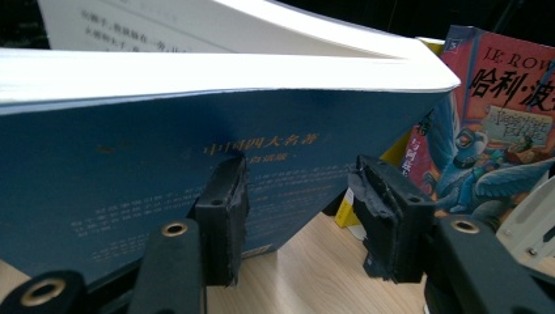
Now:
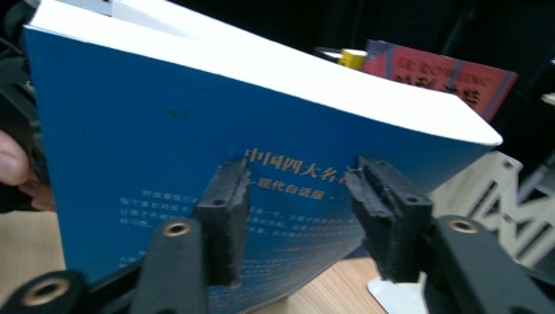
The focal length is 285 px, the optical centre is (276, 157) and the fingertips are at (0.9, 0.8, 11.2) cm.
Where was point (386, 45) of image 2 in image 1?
[475, 31]
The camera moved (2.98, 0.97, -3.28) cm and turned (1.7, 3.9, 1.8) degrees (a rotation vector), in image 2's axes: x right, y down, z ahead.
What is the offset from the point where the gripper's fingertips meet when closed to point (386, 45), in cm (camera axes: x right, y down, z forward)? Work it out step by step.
Match in image 1: (475, 31)
Lens distortion: small
Corrected for the turn = (475, 31) rotated by (-1.7, -3.9, -1.8) degrees = (442, 41)
Parallax in x = 442 - 386 = 56 px
Pixels from centre = 442 - 276 = 166 px
Depth = (focal length * move right - pixels from centre * move ahead) / parallax = (285 * 2.98 - 166 * (-3.28)) / 56 = (849.3 - (-544.48)) / 56 = 1393.78 / 56 = 24.9 cm
Right of the camera ≈ 9.7 cm
Down from the camera ≈ -9.9 cm
From the fingertips = (right, down, depth) - fingertips = (9.7, -9.9, 24.9) - (0.9, 0.8, 11.2) = (8.8, -10.7, 13.7) cm
Is that point where the fingertips would close? no
